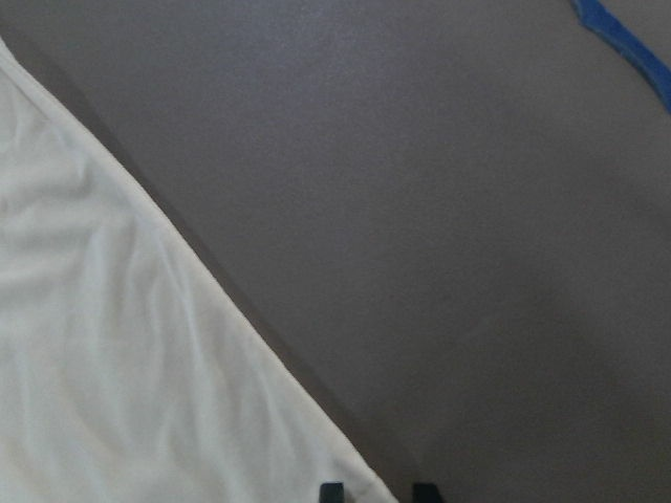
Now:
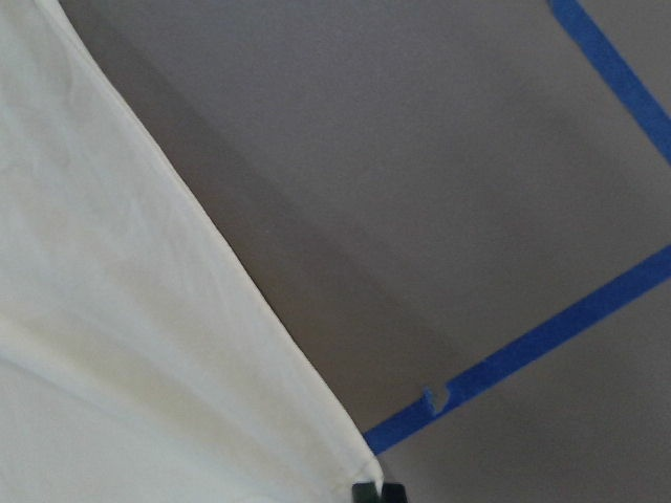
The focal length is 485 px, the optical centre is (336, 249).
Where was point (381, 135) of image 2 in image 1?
[460, 255]
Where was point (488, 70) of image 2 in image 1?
[589, 177]
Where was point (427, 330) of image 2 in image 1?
out of view
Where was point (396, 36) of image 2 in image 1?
[472, 137]
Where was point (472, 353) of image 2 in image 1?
out of view
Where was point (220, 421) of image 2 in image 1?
out of view
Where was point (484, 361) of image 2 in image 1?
out of view
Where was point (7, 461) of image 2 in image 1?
out of view
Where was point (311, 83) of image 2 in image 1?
[370, 193]
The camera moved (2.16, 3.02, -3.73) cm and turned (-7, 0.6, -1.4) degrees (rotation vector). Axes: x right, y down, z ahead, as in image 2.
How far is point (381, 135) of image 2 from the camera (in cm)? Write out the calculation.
In image 1: (460, 255)
Lens distortion: small
Corrected for the turn = (460, 255) rotated by (7, -0.6, 1.4) degrees = (456, 199)
Disparity in x = 456 − 381 = 75 px
Pixels from centre = 456 − 336 = 120 px
Depth = (focal length × move right − pixels from centre × move ahead) / disparity = (485 × 2.16 − 120 × (-3.73)) / 75 = (1047.6 − (-447.6)) / 75 = 1495.2 / 75 = 19.9 cm
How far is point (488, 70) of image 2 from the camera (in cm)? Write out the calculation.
In image 1: (589, 177)
Lens distortion: small
Corrected for the turn = (589, 177) rotated by (7, -0.6, 1.4) degrees = (591, 122)
Disparity in x = 591 − 488 = 103 px
Pixels from centre = 591 − 336 = 255 px
Depth = (focal length × move right − pixels from centre × move ahead) / disparity = (485 × 2.16 − 255 × (-3.73)) / 103 = (1047.6 − (-951.15)) / 103 = 1998.75 / 103 = 19.4 cm
